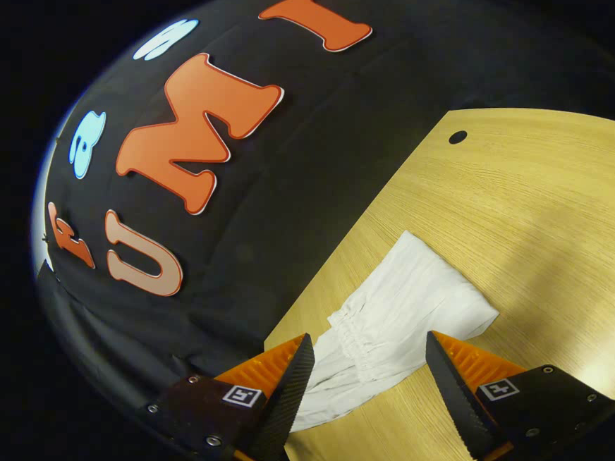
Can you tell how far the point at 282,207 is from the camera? 55.4 cm
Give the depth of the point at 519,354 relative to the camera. 12.6 cm
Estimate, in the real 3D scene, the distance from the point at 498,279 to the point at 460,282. 5.4 cm
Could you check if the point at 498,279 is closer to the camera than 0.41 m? yep
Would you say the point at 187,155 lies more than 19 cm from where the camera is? yep
